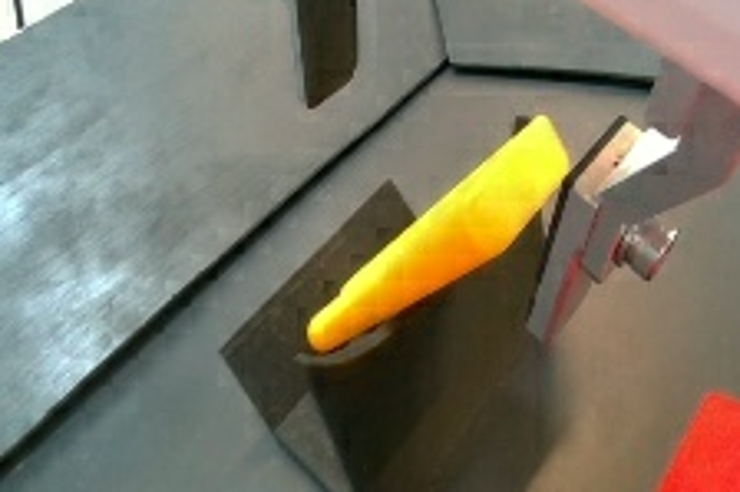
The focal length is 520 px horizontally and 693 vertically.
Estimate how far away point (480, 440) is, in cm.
21.4
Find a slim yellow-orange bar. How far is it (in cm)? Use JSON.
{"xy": [487, 212], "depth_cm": 12.9}
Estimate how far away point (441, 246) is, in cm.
13.9
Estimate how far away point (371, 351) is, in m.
0.17
